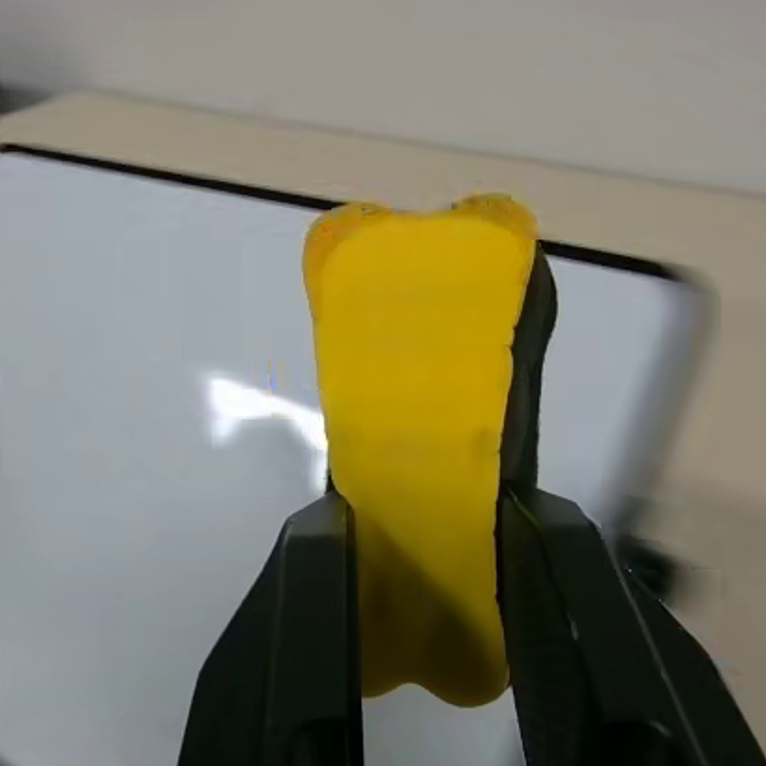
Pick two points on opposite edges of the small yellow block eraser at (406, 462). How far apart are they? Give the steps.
Real size ≈ 5.9 cm
Opposite edges: (391, 687), (423, 212)
Size in the image = √((423 − 391)² + (687 − 212)²) = 476 px
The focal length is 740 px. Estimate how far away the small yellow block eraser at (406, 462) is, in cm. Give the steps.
Distance from the camera = focal length × real size ÷ size in the image = 740 × 5.9 ÷ 476 = 9.2 cm
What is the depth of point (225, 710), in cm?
6.5
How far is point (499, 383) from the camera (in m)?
0.090
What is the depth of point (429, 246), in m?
0.090
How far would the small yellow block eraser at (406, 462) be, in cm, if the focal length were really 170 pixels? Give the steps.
Distance from the camera = focal length × real size ÷ size in the image = 170 × 5.9 ÷ 476 = 2.1 cm
